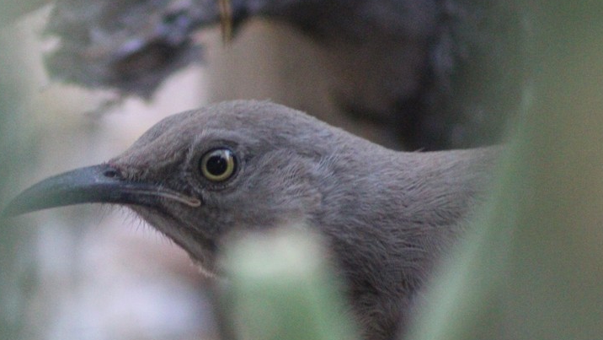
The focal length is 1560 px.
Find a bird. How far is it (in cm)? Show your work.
Pixel: (292, 186)
Edges: (13, 197), (462, 230)
Size in pixels = √((462 - 13)² + (230 - 197)²) = 450 px
Physical size ≈ 8.3 cm
Distance = focal length × physical size / size in pixels = 1560 × 8.3 / 450 = 28.8 cm
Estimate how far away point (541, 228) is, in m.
0.153
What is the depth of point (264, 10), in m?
0.309
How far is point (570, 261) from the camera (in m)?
0.153
